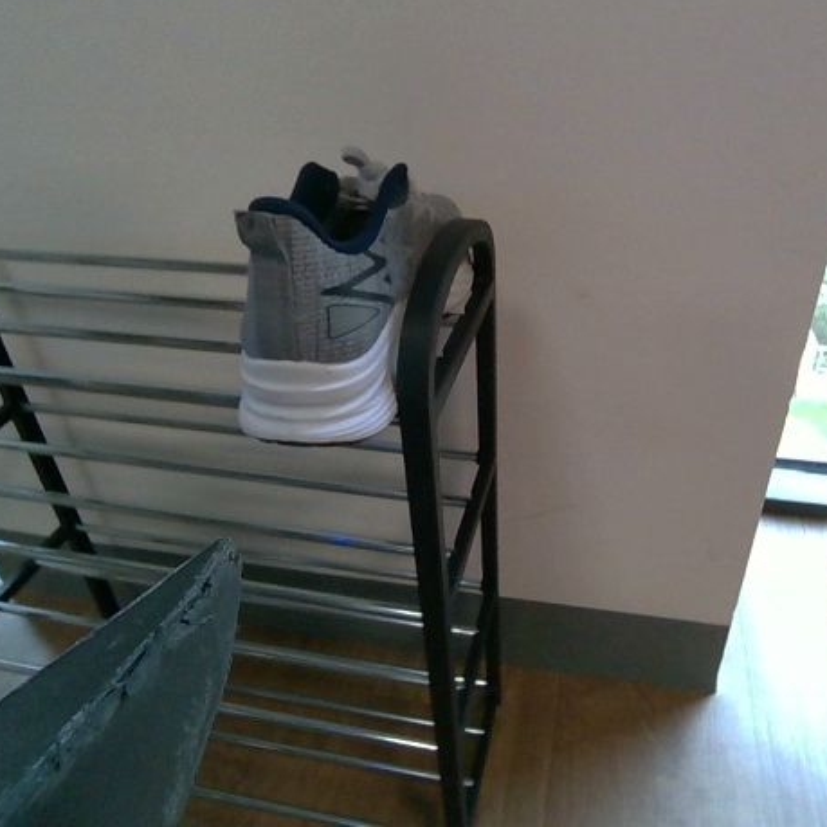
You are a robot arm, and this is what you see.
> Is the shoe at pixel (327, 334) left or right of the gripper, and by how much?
left by 3.1 inches
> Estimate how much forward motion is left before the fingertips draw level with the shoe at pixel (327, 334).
8.9 inches
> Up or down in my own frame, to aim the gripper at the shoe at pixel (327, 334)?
down
